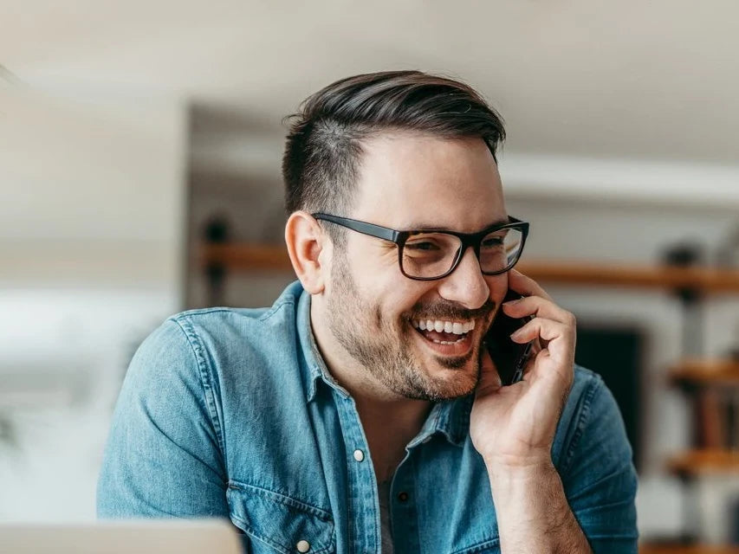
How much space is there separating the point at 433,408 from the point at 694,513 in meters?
2.44

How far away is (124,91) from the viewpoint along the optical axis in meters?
1.28

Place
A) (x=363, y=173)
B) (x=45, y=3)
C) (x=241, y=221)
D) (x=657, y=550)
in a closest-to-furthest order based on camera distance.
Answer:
1. (x=363, y=173)
2. (x=45, y=3)
3. (x=241, y=221)
4. (x=657, y=550)

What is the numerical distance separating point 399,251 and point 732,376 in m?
2.52

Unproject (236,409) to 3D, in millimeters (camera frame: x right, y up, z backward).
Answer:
(-131, -132, -785)

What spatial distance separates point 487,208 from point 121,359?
0.73 meters

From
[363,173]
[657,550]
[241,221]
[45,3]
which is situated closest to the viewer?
[363,173]

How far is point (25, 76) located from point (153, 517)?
602mm

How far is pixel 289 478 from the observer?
796 mm

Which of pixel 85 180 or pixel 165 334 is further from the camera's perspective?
pixel 85 180

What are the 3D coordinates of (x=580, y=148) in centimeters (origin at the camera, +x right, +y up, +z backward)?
(38, 23, -144)

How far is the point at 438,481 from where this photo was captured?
2.82 feet

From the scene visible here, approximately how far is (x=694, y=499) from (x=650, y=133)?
75.1 inches

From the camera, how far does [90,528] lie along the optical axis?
0.35 meters

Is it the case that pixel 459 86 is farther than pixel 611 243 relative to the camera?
No

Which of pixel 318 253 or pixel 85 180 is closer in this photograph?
pixel 318 253

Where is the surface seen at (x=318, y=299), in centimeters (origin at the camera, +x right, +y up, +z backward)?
(-6, -2, -86)

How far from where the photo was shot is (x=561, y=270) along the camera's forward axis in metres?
2.83

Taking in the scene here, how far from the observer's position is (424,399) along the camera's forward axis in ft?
2.61

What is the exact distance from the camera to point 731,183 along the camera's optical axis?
7.70ft

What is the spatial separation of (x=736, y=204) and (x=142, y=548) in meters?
2.69

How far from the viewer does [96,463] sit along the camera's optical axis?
4.13ft

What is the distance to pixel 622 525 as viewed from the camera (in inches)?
34.7
